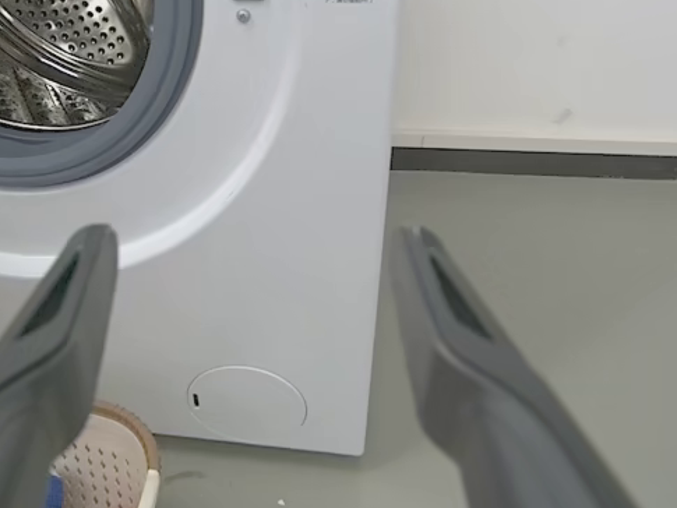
[request] Along the viewing direction, how far away is pixel (x=637, y=334)?
[reply] The depth is 88.6 centimetres.
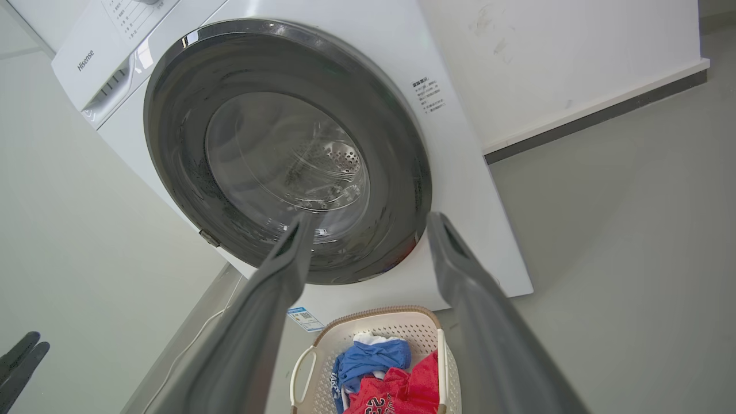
[request] Along the viewing direction, how far away is pixel (x=296, y=200)?
[reply] The depth is 58.0 centimetres.
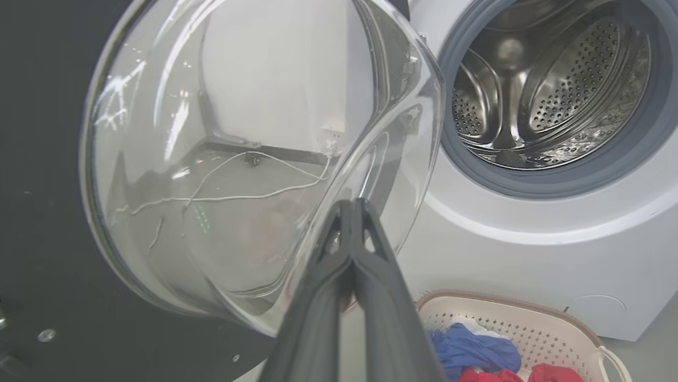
[request] Along the viewing direction, how far away is pixel (x=490, y=144)?
[reply] The depth is 86.6 centimetres.
